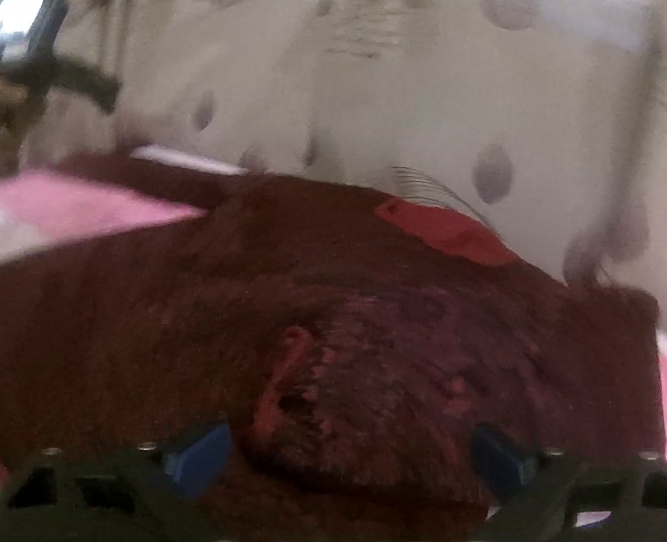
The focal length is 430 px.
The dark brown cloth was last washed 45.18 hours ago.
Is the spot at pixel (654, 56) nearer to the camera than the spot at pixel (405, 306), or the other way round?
the spot at pixel (405, 306)
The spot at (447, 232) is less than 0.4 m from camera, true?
no
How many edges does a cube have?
Twelve
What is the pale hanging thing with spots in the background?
It looks like a patterned curtain or hanging fabric.
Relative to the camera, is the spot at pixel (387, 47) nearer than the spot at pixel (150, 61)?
yes
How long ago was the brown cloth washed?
The brown cloth was last washed 45.18 hours ago.
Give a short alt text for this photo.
Gripper facing a rumpled dark brown cloth
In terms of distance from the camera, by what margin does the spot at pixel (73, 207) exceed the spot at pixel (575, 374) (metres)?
roughly 0.269 m
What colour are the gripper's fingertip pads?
Dark blue
